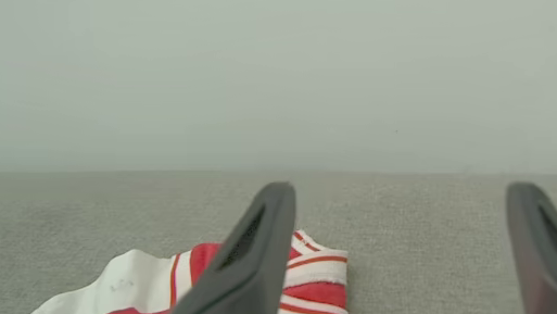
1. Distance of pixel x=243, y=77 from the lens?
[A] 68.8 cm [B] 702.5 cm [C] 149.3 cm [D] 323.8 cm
[A]
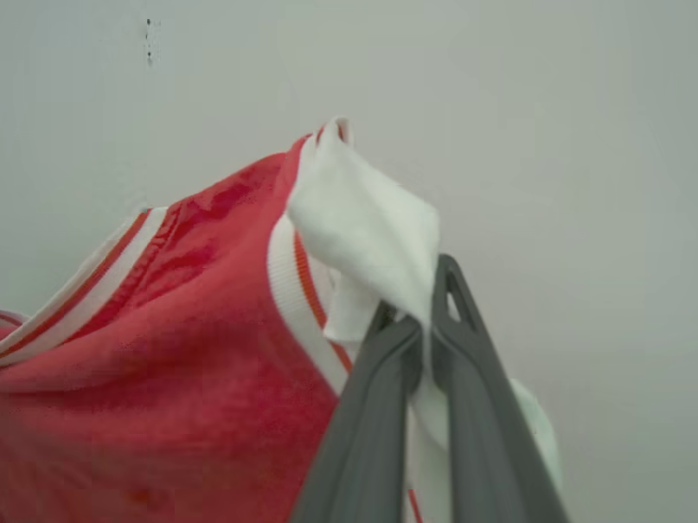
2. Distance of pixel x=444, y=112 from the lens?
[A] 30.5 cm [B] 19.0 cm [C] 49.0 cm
[A]
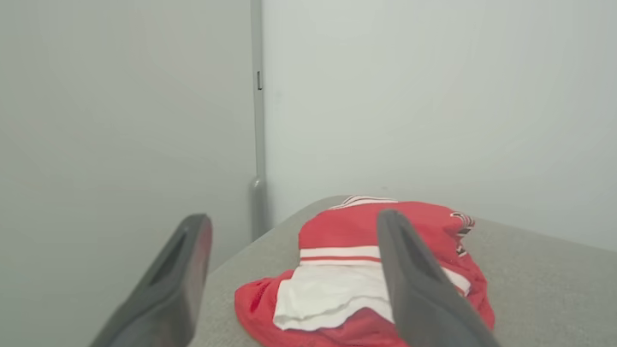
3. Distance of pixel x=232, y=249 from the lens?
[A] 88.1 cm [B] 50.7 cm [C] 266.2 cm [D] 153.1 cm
[A]
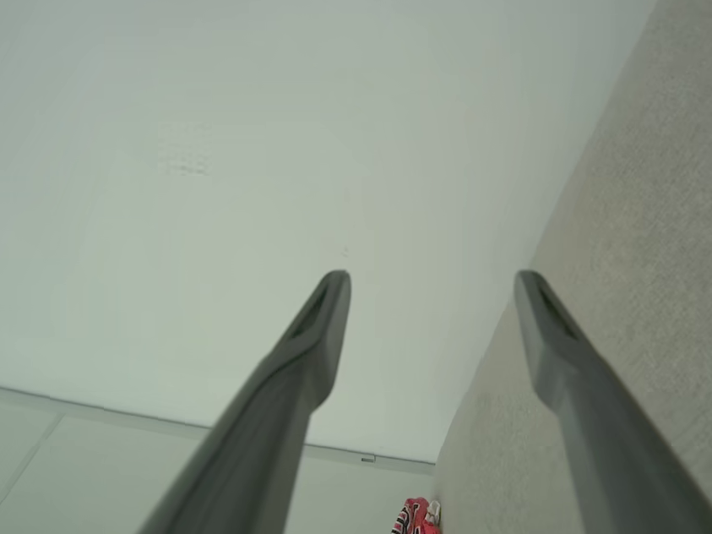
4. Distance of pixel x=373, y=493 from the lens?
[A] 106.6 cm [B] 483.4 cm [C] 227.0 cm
[A]
